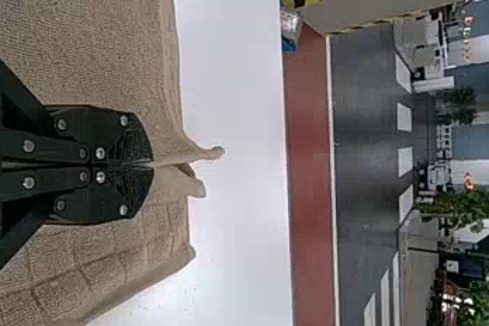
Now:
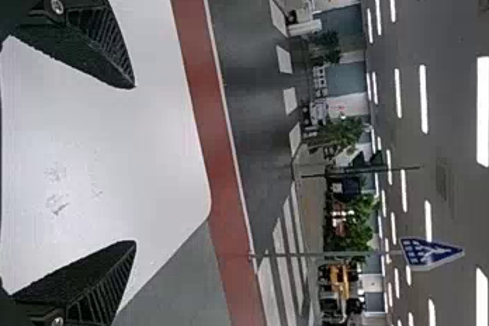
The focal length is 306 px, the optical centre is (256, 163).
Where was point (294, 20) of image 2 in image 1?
[421, 76]
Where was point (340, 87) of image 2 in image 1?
[470, 151]
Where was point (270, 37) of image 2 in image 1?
[391, 93]
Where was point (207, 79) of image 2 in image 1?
[317, 136]
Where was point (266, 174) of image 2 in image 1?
[366, 240]
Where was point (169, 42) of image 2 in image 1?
[272, 159]
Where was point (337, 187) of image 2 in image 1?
[453, 265]
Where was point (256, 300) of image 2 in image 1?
out of view
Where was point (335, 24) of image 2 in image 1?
[471, 81]
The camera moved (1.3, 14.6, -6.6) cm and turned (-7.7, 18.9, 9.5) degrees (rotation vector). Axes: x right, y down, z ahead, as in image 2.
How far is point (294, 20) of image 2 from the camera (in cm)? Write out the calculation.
Same point in image 1: (421, 76)
Lens distortion: small
Without the rotation = (421, 76) rotated by (7.7, -18.9, -9.5) degrees = (294, 24)
Parallax in y = 24 - 20 = 4 px, too small to triangulate
Estimated depth ≈ 864.0 cm
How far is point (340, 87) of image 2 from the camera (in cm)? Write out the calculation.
Same point in image 1: (470, 151)
Lens distortion: small
Without the rotation = (470, 151) rotated by (7.7, -18.9, -9.5) degrees = (340, 91)
Parallax in y = 91 - 87 = 4 px, too small to triangulate
Estimated depth ≈ 1522.9 cm
